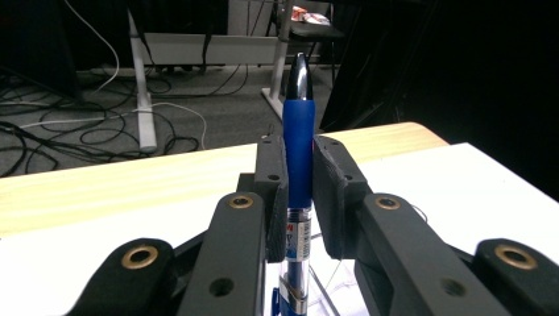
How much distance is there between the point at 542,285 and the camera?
53 millimetres

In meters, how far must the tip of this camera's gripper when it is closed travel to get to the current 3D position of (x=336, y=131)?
1.37

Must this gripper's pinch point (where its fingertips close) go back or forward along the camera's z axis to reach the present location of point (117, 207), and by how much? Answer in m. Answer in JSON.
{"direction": "forward", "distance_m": 0.171}

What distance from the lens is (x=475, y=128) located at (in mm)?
1004

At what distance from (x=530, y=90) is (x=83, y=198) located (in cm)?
113.2

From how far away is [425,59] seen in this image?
1132 millimetres

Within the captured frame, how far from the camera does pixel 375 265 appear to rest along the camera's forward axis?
0.07 meters

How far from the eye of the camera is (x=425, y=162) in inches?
15.56

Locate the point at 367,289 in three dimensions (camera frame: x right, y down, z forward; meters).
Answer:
(0.023, 0.034, 0.074)

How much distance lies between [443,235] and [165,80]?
1.81 metres

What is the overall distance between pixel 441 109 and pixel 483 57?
22.7cm

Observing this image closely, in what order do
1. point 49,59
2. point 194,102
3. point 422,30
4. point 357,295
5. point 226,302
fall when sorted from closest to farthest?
point 226,302, point 357,295, point 422,30, point 49,59, point 194,102

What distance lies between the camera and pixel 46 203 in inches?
10.83

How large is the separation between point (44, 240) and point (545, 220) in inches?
20.67

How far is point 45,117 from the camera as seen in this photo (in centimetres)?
134.5

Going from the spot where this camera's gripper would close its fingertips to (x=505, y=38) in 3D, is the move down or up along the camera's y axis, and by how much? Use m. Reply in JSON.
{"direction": "up", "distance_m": 0.380}

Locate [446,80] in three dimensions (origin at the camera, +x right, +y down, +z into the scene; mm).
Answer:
(637, -290, 1073)

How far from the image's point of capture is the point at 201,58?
56.34 inches

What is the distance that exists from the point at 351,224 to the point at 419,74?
1.27 metres

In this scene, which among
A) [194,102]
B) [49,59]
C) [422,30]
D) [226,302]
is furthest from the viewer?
[194,102]

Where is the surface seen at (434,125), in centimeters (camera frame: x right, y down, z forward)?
(63.0, -12.8, 114.5)

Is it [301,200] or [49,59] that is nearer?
[301,200]

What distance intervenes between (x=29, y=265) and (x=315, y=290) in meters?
0.22

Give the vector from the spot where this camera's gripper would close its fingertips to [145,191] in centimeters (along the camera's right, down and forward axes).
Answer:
(-15.2, 3.0, 19.0)

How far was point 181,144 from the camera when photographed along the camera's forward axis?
1.34 m

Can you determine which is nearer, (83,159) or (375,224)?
(375,224)

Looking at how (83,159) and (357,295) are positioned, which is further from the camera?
(83,159)
